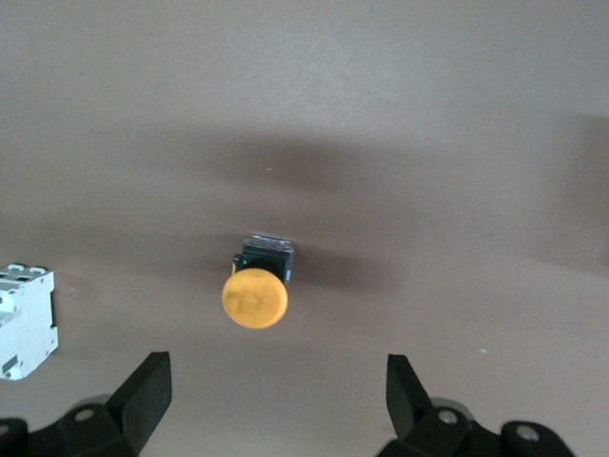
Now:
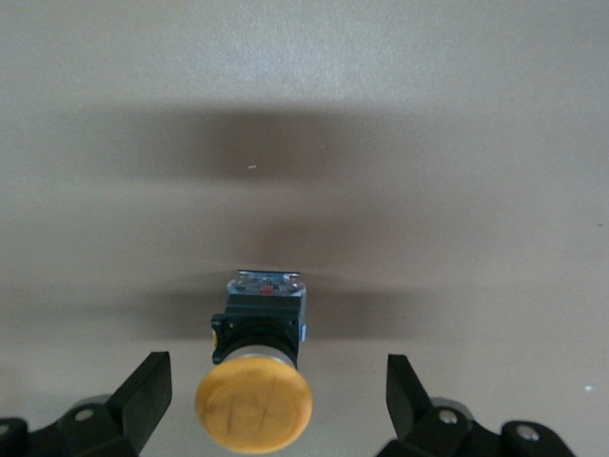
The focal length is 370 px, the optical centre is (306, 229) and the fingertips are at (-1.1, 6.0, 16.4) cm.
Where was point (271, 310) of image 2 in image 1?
[270, 256]
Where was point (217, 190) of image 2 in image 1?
[245, 182]
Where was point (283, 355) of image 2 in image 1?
[275, 275]
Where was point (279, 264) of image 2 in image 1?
[279, 233]
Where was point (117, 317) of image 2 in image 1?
[169, 254]
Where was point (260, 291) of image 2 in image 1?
[264, 247]
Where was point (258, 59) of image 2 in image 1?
[281, 105]
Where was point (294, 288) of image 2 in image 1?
[286, 248]
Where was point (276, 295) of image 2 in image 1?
[274, 250]
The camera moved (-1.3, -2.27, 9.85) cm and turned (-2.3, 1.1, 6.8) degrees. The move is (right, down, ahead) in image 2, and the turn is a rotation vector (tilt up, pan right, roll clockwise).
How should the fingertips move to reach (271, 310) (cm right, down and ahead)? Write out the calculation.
In image 1: (270, 256)
Lens distortion: small
Without the rotation = (270, 256) rotated by (2.3, -1.1, -6.8) degrees = (265, 246)
Shift in y = 246 − 310 = -64 px
Pixels from centre = 246 − 229 = 17 px
Depth = (focal length × move down − pixels from centre × move ahead) / shift = (370 × (-2.27) − 17 × 9.85) / (-64) = (-839.9 − 167.45) / (-64) = -1007.35 / (-64) = 15.7 cm
Right of the camera = (x − centre x) × depth / focal length = (271 − 306) × 15.7 / 370 = -1.5 cm
Down from the camera = (y − centre y) × depth / focal length = (310 − 229) × 15.7 / 370 = 3.4 cm
Offset = (right, down, depth) − fingertips = (-1.5, 3.4, 15.7) − (-1.1, 6.0, 16.4) = (-0.4, -2.6, -0.7) cm
Would the fingertips close on that exact spot? no
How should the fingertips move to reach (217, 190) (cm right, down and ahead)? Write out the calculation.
In image 1: (245, 182)
Lens distortion: small, but the parallax is too slight for a reliable depth
Depth ≈ 16.9 cm
Right of the camera = (x − centre x) × depth / focal length = (217 − 306) × 16.9 / 370 = -4.1 cm
Down from the camera = (y − centre y) × depth / focal length = (190 − 229) × 16.9 / 370 = -1.8 cm
Offset = (right, down, depth) − fingertips = (-4.1, -1.8, 16.9) − (-1.1, 6.0, 16.4) = (-3.0, -7.8, 0.5) cm
Would the fingertips close on that exact spot? no
